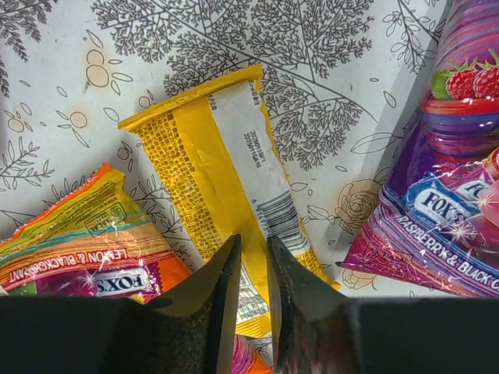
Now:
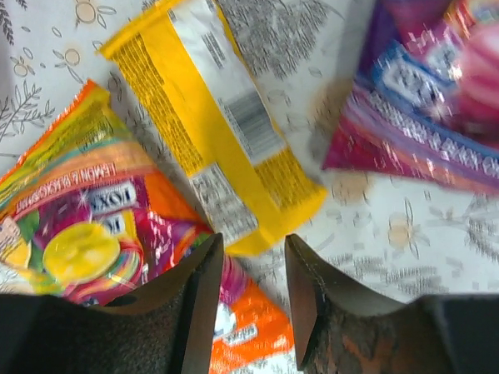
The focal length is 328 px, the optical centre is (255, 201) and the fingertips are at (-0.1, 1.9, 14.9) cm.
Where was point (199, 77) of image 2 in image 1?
[234, 172]
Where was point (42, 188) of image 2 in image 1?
[41, 262]
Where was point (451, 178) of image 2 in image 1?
[461, 291]
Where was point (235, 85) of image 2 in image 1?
[271, 185]
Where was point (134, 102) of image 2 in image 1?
[147, 175]
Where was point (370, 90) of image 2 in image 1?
[399, 209]
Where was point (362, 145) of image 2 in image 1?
[383, 254]
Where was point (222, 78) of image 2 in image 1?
[258, 177]
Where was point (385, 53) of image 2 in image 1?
[420, 183]
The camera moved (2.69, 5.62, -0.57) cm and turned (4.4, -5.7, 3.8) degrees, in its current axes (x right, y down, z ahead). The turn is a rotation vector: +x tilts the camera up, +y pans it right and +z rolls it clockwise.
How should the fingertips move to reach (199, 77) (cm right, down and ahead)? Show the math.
In image 1: (234, 172)
Lens distortion: small
With the camera's turn undone = (234, 172) rotated by (-4.4, 5.7, -3.8) degrees = (266, 198)
Parallax in y = 198 - 77 = 121 px
Pixels from centre = 198 - 201 = -3 px
Depth = (focal length * move down - pixels from centre * move ahead) / parallax = (328 * 5.62 - (-3) * (-0.57)) / 121 = (1843.36 - 1.71) / 121 = 1841.65 / 121 = 15.2 cm
Right of the camera = (x - centre x) * depth / focal length = (199 - 255) * 15.2 / 328 = -2.6 cm
Down from the camera = (y - centre y) * depth / focal length = (77 - 201) * 15.2 / 328 = -5.7 cm
Offset = (right, down, depth) - fingertips = (-2.6, -5.7, 15.2) - (-0.1, 1.9, 14.9) = (-2.5, -7.6, 0.3) cm
Between the fingers? no
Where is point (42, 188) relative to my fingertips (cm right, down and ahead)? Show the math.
In image 1: (41, 262)
Lens distortion: small
With the camera's turn undone = (41, 262) rotated by (-4.4, 5.7, -3.8) degrees = (86, 297)
Parallax in y = 297 - 188 = 109 px
Pixels from centre = 297 - 201 = 96 px
Depth = (focal length * move down - pixels from centre * move ahead) / parallax = (328 * 5.62 - 96 * (-0.57)) / 109 = (1843.36 - (-54.72)) / 109 = 1898.08 / 109 = 17.4 cm
Right of the camera ≈ -11.5 cm
Down from the camera ≈ -0.7 cm
Offset = (right, down, depth) - fingertips = (-11.5, -0.7, 17.4) - (-0.1, 1.9, 14.9) = (-11.4, -2.6, 2.5) cm
Between the fingers? no
